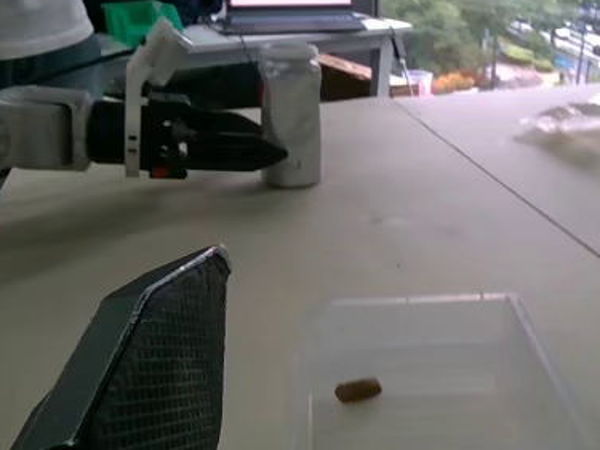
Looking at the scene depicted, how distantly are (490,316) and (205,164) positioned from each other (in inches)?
9.47

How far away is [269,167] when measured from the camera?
1.661 ft

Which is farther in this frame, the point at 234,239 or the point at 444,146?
the point at 444,146

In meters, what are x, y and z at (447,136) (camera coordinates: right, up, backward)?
(0.152, 0.091, -0.638)

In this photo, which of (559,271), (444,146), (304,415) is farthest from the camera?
(444,146)

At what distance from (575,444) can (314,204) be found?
0.921ft

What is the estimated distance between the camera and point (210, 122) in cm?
47.2

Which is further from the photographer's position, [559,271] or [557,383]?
[559,271]

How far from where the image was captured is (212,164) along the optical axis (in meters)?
0.47

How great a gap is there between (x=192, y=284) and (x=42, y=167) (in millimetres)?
409

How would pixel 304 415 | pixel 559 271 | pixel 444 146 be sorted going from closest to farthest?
pixel 304 415 → pixel 559 271 → pixel 444 146

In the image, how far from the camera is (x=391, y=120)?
0.69m

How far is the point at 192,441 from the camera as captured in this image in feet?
0.27

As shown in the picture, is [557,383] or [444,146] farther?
[444,146]

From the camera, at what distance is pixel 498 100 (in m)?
0.77

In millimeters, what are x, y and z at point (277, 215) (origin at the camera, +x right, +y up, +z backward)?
(-15, 7, -462)

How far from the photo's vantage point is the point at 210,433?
0.285 ft

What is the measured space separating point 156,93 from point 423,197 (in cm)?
21.8

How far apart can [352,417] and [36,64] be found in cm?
84.5

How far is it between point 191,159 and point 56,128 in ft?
0.30

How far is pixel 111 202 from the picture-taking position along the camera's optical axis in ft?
1.49

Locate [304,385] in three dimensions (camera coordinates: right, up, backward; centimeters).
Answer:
(0.3, -7.1, -28.4)

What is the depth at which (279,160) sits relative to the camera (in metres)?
0.49
